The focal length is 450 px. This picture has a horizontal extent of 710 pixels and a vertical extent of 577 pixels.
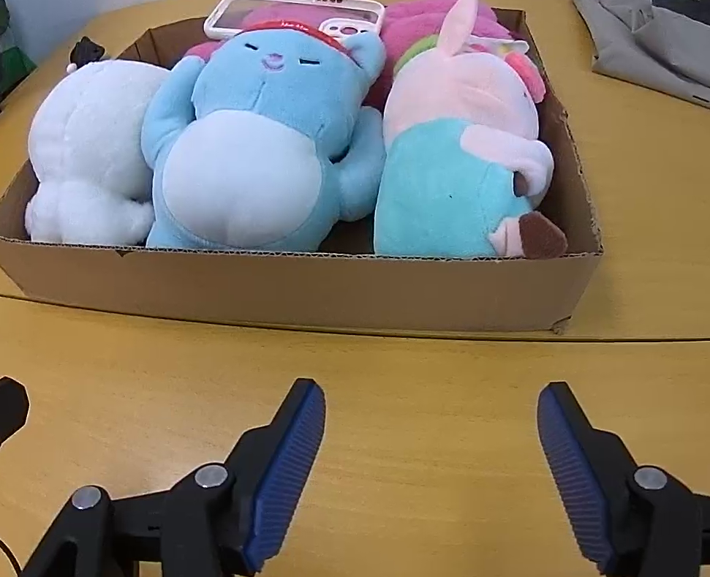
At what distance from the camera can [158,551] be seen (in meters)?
0.071

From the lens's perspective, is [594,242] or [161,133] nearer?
[594,242]

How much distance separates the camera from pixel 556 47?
0.525m

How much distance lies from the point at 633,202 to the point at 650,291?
0.331 feet

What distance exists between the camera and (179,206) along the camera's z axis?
0.854 ft

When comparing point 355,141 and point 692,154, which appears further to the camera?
point 692,154

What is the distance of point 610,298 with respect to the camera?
0.286m

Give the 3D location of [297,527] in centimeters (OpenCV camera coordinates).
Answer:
(-3.6, 13.1, 22.3)

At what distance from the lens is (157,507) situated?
3.08 inches

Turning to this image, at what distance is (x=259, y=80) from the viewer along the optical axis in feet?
0.817

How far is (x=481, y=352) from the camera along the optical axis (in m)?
0.274

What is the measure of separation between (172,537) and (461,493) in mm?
196

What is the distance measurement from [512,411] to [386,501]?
3.60 inches

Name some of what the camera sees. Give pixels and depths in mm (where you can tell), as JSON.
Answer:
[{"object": "pink-and-teal plush", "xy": [456, 172], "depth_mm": 220}, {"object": "white phone case", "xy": [295, 11], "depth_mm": 345}, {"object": "pink plush", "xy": [427, 7]}, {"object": "small black toy", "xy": [83, 51], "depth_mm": 589}, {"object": "white plush", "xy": [87, 142], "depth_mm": 275}, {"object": "grey cloth bag", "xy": [675, 55], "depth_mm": 437}]

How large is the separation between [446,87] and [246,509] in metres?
0.238

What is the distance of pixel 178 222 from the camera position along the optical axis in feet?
0.876

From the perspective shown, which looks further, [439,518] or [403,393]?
[403,393]

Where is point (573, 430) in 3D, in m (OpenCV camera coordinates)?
(0.047, 0.032, 0.088)
